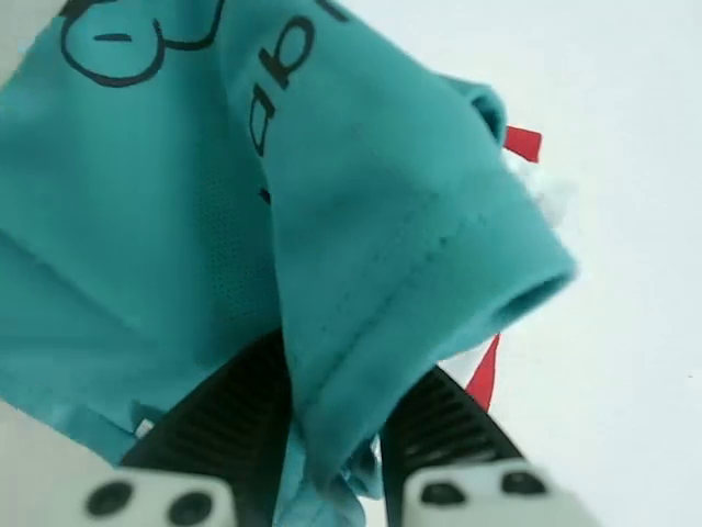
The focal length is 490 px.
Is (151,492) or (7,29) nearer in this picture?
(151,492)

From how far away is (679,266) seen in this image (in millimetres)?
264

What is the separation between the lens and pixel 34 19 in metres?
0.192

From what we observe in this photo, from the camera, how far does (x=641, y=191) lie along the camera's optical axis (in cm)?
25.4

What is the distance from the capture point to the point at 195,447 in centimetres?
8.5

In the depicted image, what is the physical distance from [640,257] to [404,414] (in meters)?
0.215

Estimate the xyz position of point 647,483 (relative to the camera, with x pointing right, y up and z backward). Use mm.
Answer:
(160, -123, -278)

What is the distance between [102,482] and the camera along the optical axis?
7.2 centimetres

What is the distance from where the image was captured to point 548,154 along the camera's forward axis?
24.1 centimetres

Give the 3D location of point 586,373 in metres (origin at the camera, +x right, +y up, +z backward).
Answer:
(0.117, -0.058, -0.261)

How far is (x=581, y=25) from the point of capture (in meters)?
0.238

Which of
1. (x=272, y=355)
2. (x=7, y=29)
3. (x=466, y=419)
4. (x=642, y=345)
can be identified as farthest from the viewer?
(x=642, y=345)

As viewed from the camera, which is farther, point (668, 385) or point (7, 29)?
point (668, 385)

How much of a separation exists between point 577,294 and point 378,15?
0.543ft

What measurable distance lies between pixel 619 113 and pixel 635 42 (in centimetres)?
3.6

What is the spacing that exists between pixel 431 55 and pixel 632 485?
0.253 meters

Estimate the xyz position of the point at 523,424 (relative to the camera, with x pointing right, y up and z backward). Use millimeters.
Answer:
(83, -83, -257)

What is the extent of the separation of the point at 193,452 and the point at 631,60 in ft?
0.866

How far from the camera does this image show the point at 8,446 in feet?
0.686

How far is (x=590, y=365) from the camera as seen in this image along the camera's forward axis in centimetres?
26.1

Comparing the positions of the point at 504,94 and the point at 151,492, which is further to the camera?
the point at 504,94

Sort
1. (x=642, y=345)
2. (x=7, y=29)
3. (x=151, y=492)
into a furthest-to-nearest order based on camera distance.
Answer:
1. (x=642, y=345)
2. (x=7, y=29)
3. (x=151, y=492)

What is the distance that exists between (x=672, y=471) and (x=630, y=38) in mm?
236
